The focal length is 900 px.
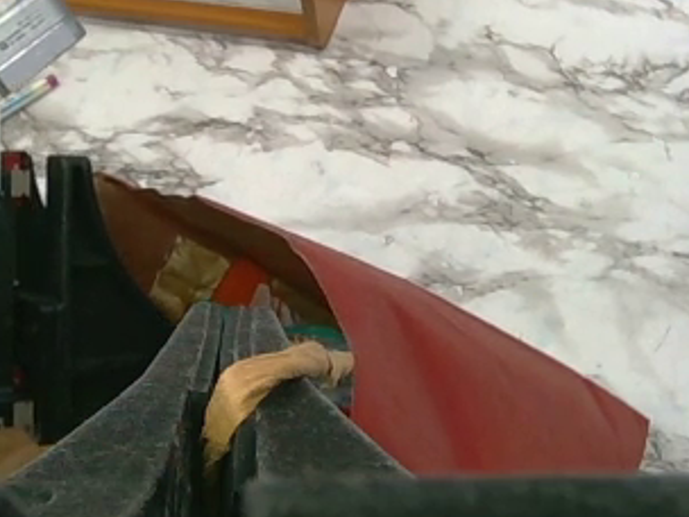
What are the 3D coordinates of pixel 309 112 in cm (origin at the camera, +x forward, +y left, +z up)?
(66.0, 2.7, 10.9)

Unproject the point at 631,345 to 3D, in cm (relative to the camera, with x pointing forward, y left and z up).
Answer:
(54.2, -16.7, -5.1)

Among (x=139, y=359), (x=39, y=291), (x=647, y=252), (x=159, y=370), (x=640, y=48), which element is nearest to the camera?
(x=159, y=370)

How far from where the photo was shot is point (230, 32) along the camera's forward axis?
0.707 meters

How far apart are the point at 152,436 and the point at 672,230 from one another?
54.3cm

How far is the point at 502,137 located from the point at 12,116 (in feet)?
1.239

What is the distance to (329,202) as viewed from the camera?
0.614 meters

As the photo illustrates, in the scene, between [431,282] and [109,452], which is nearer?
[109,452]

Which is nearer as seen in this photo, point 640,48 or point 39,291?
point 39,291

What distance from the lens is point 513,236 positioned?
0.588 meters

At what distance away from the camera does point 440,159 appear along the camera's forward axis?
626mm

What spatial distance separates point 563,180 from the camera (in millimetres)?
608

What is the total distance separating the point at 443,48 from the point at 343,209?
16.4cm

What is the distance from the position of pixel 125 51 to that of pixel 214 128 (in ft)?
0.397

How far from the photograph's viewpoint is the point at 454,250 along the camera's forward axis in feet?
1.922

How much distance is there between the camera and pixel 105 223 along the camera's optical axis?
0.316 meters

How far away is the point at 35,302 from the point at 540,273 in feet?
1.175

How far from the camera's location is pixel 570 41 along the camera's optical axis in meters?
0.674

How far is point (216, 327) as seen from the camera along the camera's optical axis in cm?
12.9

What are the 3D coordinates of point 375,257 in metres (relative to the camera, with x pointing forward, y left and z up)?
(0.588, -0.019, 0.001)

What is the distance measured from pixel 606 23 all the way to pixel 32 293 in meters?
0.523

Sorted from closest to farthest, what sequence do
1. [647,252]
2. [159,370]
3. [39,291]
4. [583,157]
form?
1. [159,370]
2. [39,291]
3. [647,252]
4. [583,157]

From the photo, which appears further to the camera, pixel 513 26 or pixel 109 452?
pixel 513 26
